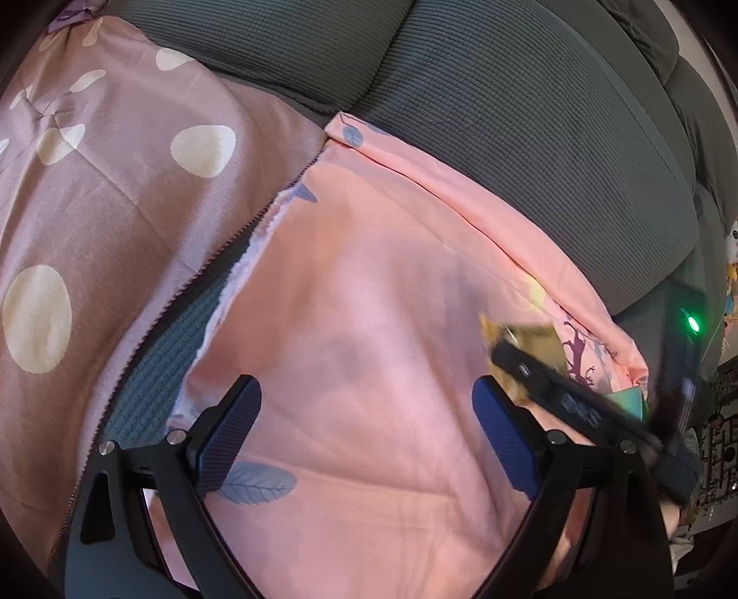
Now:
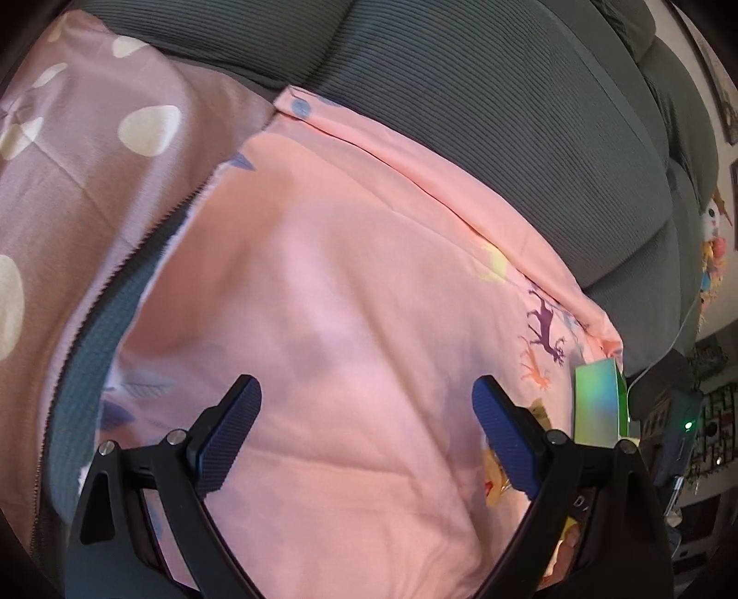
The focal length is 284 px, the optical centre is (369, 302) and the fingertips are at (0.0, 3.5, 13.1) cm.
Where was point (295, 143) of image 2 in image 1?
[352, 174]
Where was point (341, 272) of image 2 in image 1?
[396, 305]
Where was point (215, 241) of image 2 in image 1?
[281, 272]
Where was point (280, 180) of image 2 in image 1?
[339, 212]
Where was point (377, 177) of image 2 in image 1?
[427, 210]
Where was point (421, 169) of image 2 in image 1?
[468, 203]
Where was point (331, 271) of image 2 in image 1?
[388, 304]
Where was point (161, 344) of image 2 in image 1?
[226, 375]
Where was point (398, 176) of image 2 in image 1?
[446, 208]
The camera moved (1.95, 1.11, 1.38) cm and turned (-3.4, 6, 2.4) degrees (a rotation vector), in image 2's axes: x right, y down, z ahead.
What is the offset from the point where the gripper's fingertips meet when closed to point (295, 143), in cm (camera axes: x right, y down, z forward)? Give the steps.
In image 1: (352, 174)
Lens distortion: too large to triangulate
Estimated depth ≈ 21.5 cm
Right of the camera ≈ -6.5 cm
Down from the camera ≈ -13.9 cm
Offset = (right, down, depth) − fingertips = (-6.5, -13.9, 21.5) − (0.0, 3.5, 13.1) = (-6.5, -17.4, 8.4) cm
If I closed now, would that point be between the fingertips? no
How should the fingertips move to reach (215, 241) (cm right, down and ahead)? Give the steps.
In image 1: (281, 272)
Lens distortion: too large to triangulate
Estimated depth ≈ 15.3 cm
Right of the camera ≈ -9.5 cm
Down from the camera ≈ -3.8 cm
Offset = (right, down, depth) − fingertips = (-9.5, -3.8, 15.3) − (0.0, 3.5, 13.1) = (-9.5, -7.3, 2.2) cm
If I closed now, would that point be between the fingertips? no
